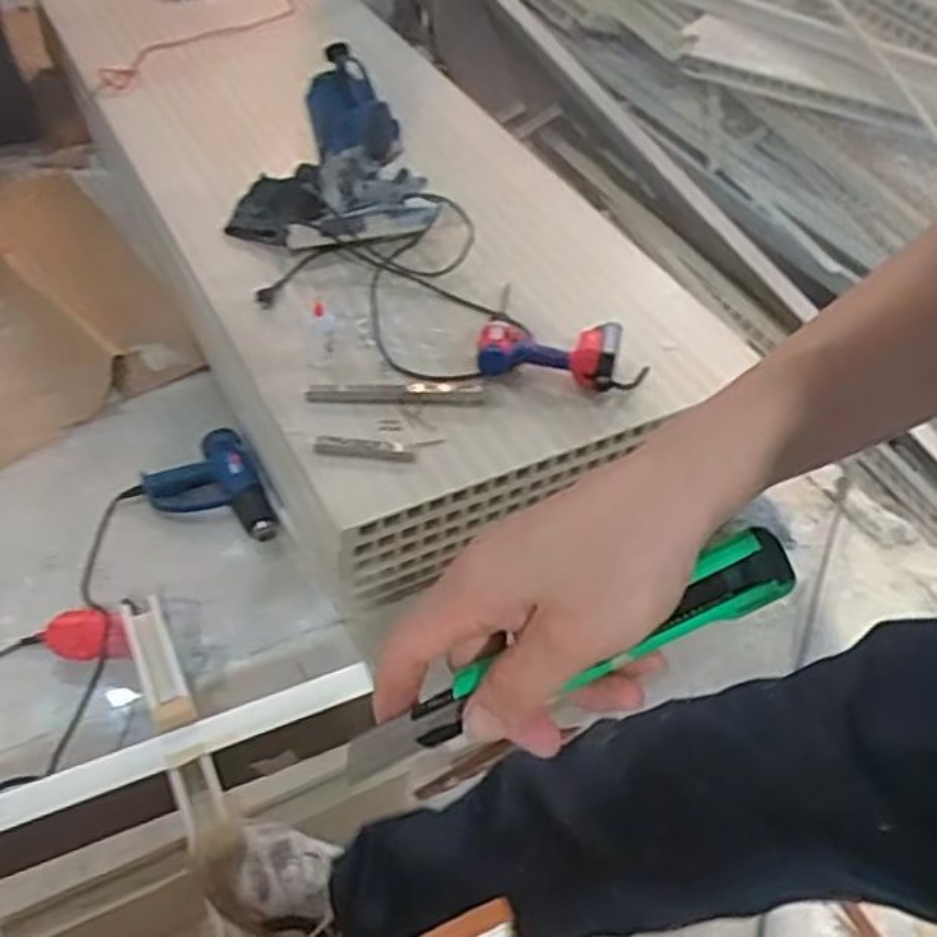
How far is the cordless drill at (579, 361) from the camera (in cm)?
145.9
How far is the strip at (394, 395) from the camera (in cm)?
141.8
